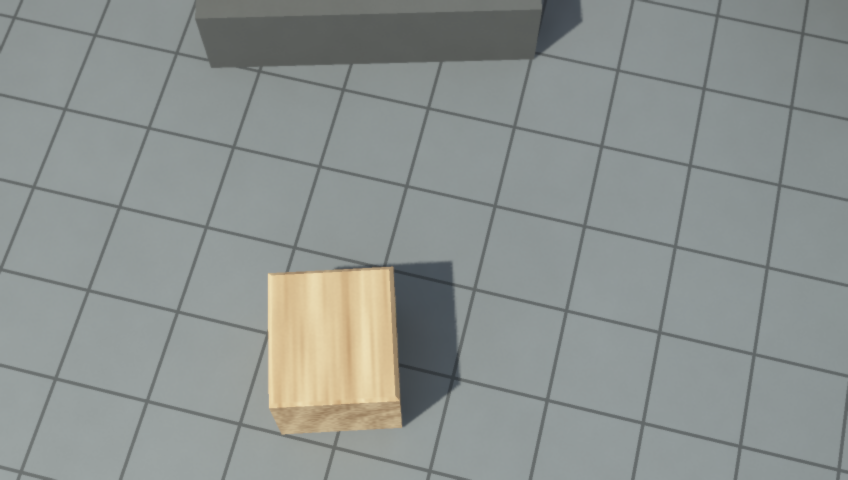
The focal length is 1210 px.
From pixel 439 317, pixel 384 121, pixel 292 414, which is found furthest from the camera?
pixel 384 121

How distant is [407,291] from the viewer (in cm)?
34.9

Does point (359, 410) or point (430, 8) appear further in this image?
point (430, 8)

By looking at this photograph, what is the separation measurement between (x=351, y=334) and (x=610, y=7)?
0.146 metres

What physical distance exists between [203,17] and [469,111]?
0.277ft

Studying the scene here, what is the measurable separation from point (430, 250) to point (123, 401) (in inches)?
3.81

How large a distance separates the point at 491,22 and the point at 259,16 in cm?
6.8

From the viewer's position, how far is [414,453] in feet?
1.088

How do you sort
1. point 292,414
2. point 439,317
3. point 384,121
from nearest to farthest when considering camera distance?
point 292,414
point 439,317
point 384,121

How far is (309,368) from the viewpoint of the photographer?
12.11 inches

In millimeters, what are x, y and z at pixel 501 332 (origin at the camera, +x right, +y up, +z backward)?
(22, -26, -344)

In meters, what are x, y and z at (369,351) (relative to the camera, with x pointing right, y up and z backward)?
(-0.014, -0.029, -0.309)

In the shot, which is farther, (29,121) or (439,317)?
(29,121)

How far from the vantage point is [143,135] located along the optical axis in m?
0.368

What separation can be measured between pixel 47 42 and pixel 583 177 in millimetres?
173

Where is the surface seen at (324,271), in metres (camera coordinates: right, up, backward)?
(-0.026, -0.008, -0.318)

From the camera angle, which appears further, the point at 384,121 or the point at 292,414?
the point at 384,121

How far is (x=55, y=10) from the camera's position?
1.262 ft

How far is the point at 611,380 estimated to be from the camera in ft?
1.113

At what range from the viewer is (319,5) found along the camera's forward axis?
0.352 meters

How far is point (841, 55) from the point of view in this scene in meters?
0.378

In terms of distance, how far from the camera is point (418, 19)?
0.354m

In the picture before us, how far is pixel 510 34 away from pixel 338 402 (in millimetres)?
128
